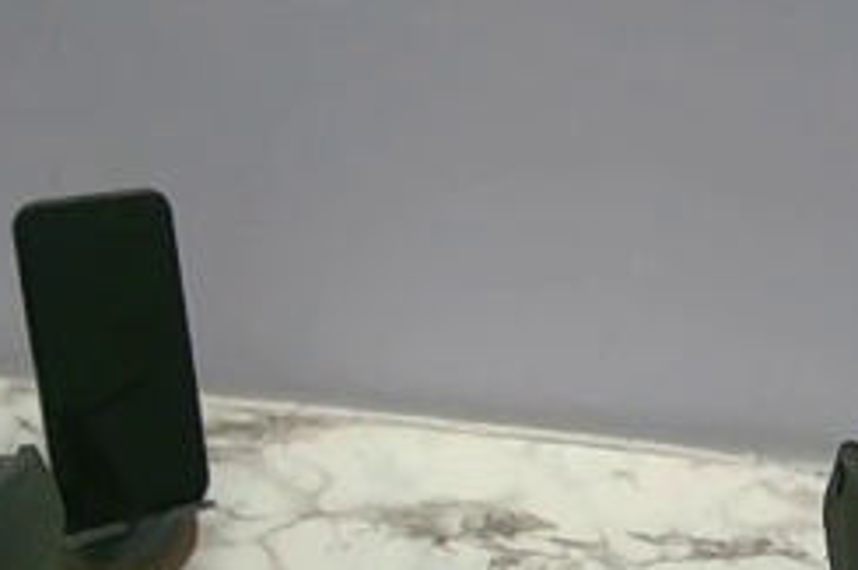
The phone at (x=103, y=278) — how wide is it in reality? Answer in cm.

6.6 cm.

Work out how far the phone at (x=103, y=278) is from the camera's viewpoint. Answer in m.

0.600 m.

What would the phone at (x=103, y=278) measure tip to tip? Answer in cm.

14.6 cm.

